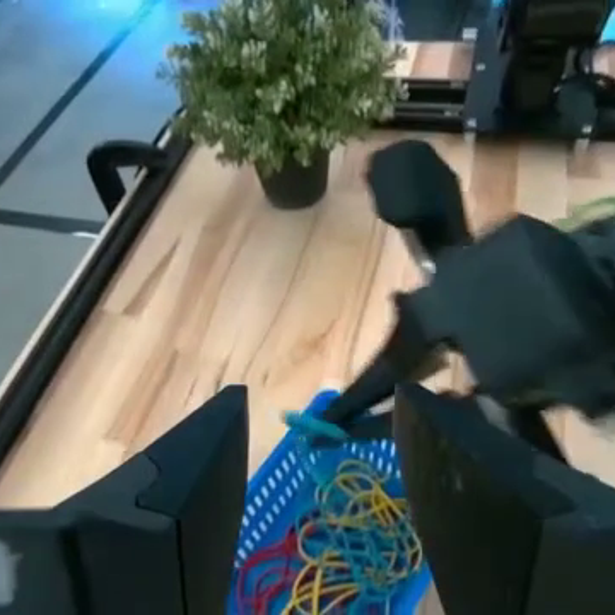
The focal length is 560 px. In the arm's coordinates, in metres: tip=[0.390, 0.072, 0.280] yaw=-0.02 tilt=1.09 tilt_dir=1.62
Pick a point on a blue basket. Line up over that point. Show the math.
Blue basket: pixel (281, 486)
Where the gripper would land: below the picture
Gap right in the picture ≈ -0.039 m
Gap up in the picture ≈ 0.098 m
Picture right, in the arm's axes = (cos(yaw), sin(yaw)) = (cos(-0.02), sin(-0.02)) = (1.000, -0.020)
Picture up, in the arm's axes = (-sin(yaw), cos(yaw)) = (0.020, 1.000)
Move = gap right * picture right + gap up * picture up = -0.039 * (1.000, -0.020) + 0.098 * (0.020, 1.000) = (-0.037, 0.099) m
New position = tip + move = (0.390, 0.072) + (-0.037, 0.099) = (0.353, 0.171) m
Distance to move = sqrt((-0.037)^2 + 0.099^2) = 0.106 m
Lined up to begin with (within 0.02 m)? 0.106 >= 0.02, so no
